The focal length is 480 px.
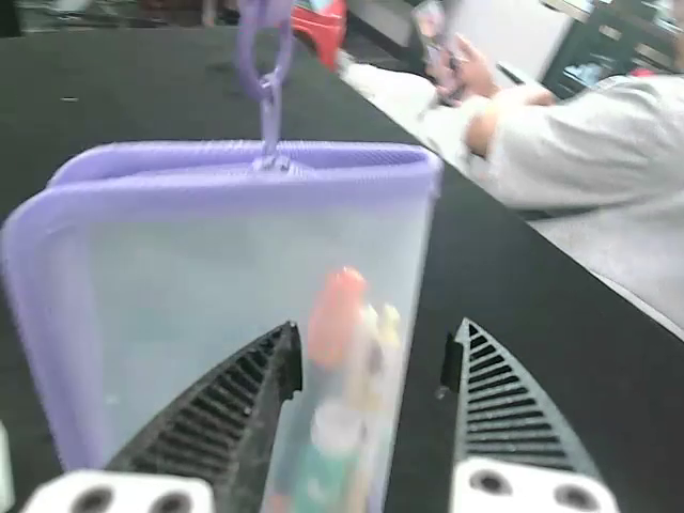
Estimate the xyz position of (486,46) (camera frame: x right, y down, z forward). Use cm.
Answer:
(75.5, -102.2, 243.5)

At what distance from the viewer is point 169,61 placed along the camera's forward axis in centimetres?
57.1

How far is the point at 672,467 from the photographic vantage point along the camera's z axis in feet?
1.10

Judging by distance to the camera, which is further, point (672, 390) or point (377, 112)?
point (377, 112)

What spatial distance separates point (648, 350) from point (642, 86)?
0.32m

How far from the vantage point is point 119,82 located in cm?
51.7

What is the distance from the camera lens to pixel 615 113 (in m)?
0.56

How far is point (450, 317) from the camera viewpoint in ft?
1.27

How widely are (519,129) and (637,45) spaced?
704 millimetres

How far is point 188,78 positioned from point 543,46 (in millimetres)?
2134

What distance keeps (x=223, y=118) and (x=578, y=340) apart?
0.40m

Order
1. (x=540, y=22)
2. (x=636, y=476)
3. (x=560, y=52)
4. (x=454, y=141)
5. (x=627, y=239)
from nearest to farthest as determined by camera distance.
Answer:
(x=636, y=476) < (x=627, y=239) < (x=454, y=141) < (x=560, y=52) < (x=540, y=22)

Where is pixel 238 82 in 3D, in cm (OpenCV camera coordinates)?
(-11.4, -19.8, 57.3)

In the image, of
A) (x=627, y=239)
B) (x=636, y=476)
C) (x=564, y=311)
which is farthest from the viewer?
(x=627, y=239)

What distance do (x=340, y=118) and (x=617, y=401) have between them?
0.39 m

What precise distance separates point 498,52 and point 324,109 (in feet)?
7.06

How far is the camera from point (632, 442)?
13.53 inches

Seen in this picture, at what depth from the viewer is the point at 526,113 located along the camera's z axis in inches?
25.70

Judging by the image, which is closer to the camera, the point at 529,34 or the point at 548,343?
the point at 548,343

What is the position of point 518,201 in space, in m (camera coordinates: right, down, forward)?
(0.241, -0.065, 0.640)

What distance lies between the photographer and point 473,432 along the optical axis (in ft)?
0.30

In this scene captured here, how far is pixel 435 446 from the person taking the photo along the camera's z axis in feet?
1.01

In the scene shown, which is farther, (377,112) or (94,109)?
(377,112)
